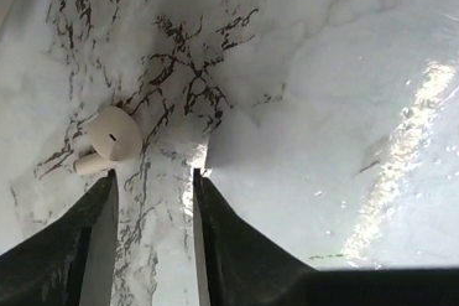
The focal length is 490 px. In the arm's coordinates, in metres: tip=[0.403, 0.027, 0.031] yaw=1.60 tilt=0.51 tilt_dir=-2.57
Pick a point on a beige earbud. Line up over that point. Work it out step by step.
Beige earbud: pixel (113, 133)
Spot straight below the gripper: (169, 166)
Gap right in the picture ≈ -0.014 m
Gap up in the picture ≈ 0.016 m
Picture right, in the arm's axes = (cos(yaw), sin(yaw)) = (cos(1.60), sin(1.60)) = (-0.029, 1.000)
Picture up, in the arm's axes = (-sin(yaw), cos(yaw)) = (-1.000, -0.029)
Move = gap right × picture right + gap up × picture up = -0.014 × (-0.029, 1.000) + 0.016 × (-1.000, -0.029) = (-0.016, -0.014) m
Goal = tip + move = (0.403, 0.027) + (-0.016, -0.014) = (0.387, 0.013) m
Distance to move = √((-0.016)² + (-0.014)²) = 0.021 m
Lined up before the move (within 0.02 m)? 0.021 ≥ 0.02, so no
